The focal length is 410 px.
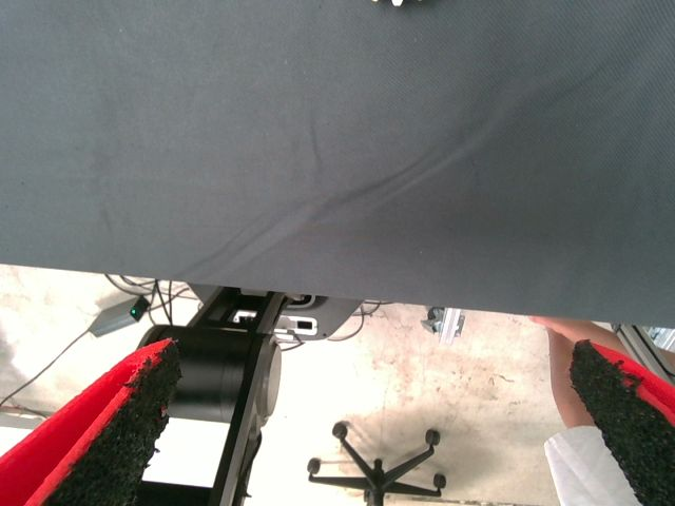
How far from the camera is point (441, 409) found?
4.822 feet

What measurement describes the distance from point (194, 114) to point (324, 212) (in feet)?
0.25

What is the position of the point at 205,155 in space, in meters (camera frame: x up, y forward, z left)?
(0.052, 0.199, 0.067)

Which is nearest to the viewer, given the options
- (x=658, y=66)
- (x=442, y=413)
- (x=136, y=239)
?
(x=658, y=66)

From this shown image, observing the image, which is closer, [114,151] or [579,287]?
[114,151]

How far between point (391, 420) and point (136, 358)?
157.2cm

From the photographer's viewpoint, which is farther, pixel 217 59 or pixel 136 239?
pixel 136 239

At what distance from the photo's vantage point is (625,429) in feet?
0.25

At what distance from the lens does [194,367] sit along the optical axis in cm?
49.0

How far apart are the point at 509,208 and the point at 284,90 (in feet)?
0.41

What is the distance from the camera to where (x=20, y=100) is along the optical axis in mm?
188

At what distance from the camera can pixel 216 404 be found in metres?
0.49

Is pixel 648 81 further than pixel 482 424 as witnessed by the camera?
No

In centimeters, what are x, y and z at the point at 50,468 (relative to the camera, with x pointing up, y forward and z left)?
(-3.2, 6.1, 4.4)

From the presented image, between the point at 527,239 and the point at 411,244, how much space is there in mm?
61

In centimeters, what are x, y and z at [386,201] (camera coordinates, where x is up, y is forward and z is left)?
(3.0, 20.8, -2.3)

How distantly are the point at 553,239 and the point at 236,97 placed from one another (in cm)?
17.4

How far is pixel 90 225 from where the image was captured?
225mm

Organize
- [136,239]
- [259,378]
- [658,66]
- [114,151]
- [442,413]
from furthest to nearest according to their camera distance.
[442,413] > [259,378] > [136,239] > [114,151] > [658,66]

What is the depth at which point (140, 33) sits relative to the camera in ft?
0.56

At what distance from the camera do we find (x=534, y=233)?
0.697 ft

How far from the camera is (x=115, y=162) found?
0.666 ft

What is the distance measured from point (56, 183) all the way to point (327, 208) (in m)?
0.14
